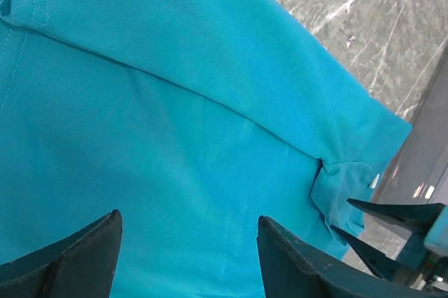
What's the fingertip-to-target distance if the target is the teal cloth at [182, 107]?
13.9 cm

